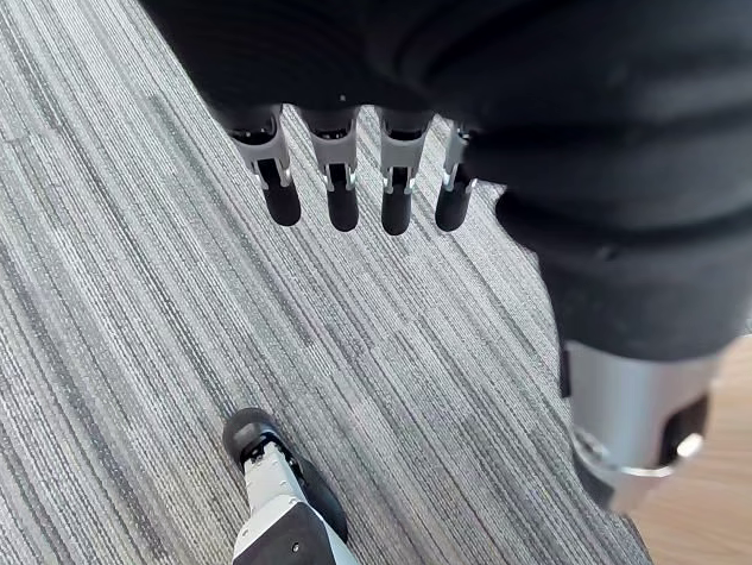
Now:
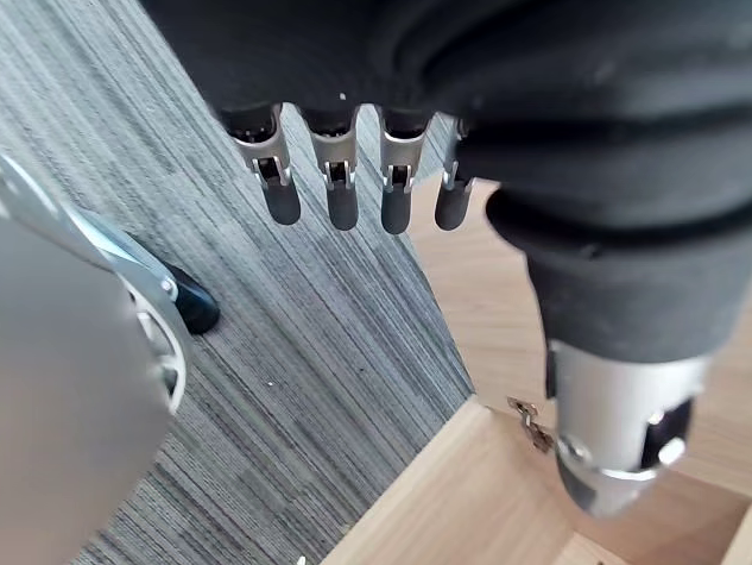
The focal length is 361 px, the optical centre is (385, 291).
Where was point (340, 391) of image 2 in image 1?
out of view
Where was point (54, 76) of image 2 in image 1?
[205, 248]
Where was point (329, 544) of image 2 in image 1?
out of view
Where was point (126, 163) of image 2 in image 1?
[263, 337]
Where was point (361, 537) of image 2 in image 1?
out of view
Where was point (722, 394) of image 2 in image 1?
out of view
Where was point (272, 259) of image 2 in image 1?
[411, 451]
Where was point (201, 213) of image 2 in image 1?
[335, 393]
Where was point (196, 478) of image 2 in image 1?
out of view
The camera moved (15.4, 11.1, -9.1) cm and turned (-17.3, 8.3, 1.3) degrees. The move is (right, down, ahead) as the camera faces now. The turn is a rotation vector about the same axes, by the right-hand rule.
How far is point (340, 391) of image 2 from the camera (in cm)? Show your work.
In image 1: out of view, so can't triangulate
Depth by eye ≈ 63.8 cm
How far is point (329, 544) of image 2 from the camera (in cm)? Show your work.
In image 1: out of view, so can't triangulate
Depth by eye ≈ 61.6 cm
